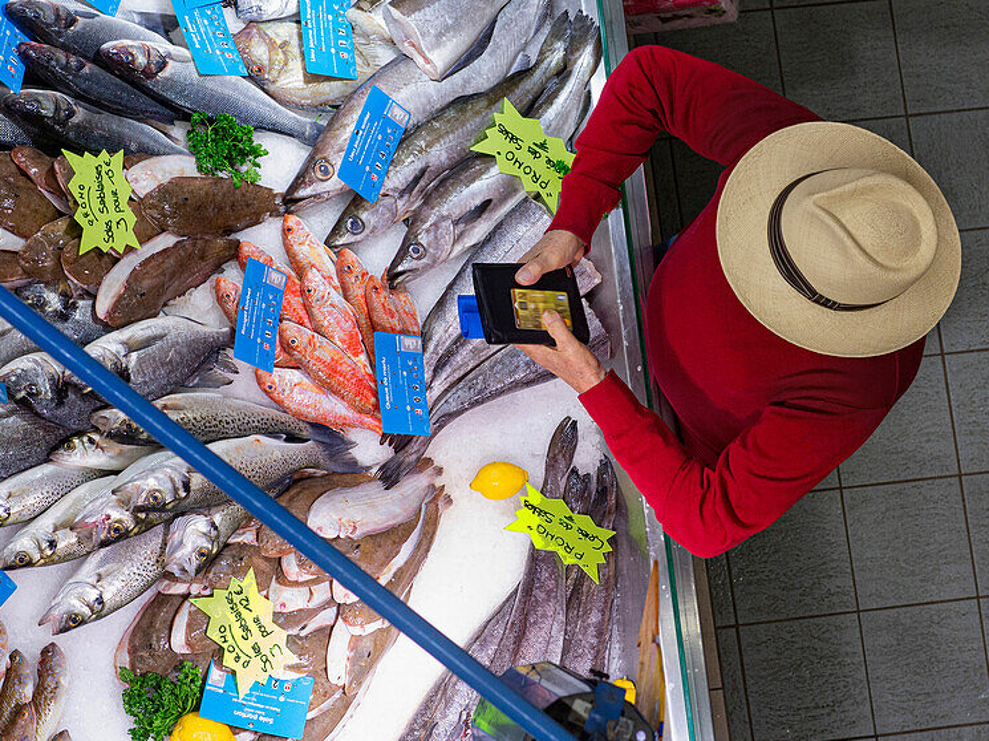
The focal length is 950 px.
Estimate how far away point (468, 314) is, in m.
1.839
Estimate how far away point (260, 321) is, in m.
1.943
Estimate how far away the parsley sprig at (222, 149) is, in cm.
198.4
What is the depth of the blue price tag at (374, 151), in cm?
204.1
